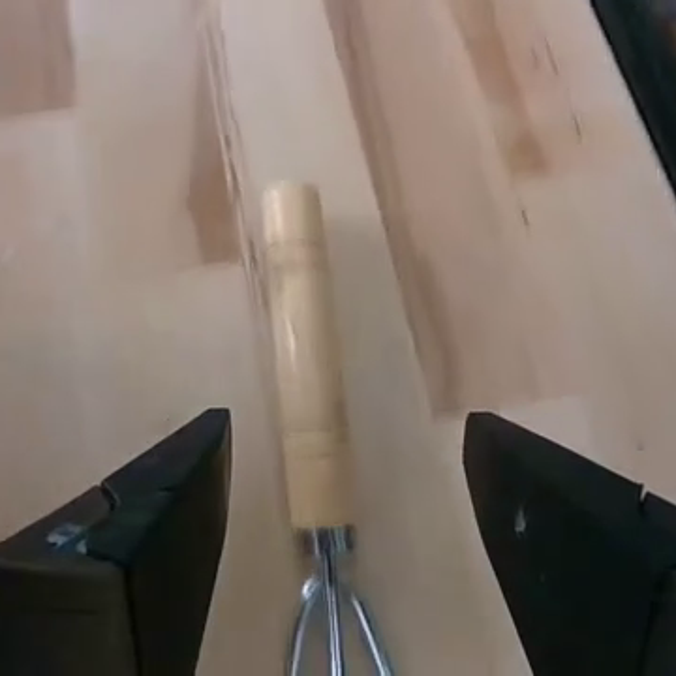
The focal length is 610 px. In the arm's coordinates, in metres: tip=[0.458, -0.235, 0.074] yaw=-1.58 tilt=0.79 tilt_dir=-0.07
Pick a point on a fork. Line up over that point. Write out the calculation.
Fork: at (305, 406)
Going straight down, the gripper lands at: (319, 510)
Gap right in the picture ~ -0.003 m
Gap up in the picture ~ 0.028 m
Picture right, in the arm's axes = (cos(yaw), sin(yaw)) = (cos(-1.58), sin(-1.58)) = (-0.009, -1.000)
Picture up, in the arm's axes = (-sin(yaw), cos(yaw)) = (1.000, -0.009)
Move = gap right * picture right + gap up * picture up = -0.003 * (-0.009, -1.000) + 0.028 * (1.000, -0.009) = (0.028, 0.003) m
Goal = tip + move = (0.458, -0.235) + (0.028, 0.003) = (0.486, -0.232) m
Distance to move = sqrt(0.028**2 + 0.003**2) = 0.028 m
Lined up already (within 0.02 m)? 0.028 >= 0.02, so no
